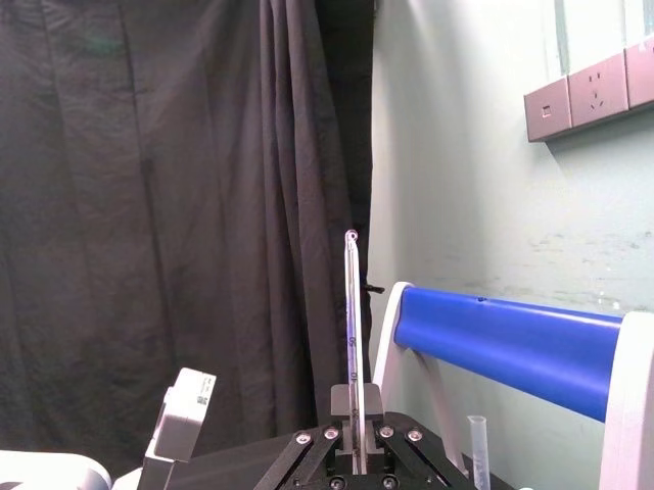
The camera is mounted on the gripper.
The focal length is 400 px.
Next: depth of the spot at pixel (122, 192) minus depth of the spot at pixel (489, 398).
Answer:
14.4 centimeters
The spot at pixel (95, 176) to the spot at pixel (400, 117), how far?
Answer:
84.3 centimeters
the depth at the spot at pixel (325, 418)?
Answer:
89.3 centimeters
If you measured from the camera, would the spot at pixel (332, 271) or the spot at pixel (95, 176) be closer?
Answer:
The spot at pixel (332, 271)
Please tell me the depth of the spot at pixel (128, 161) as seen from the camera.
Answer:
106.2 centimeters
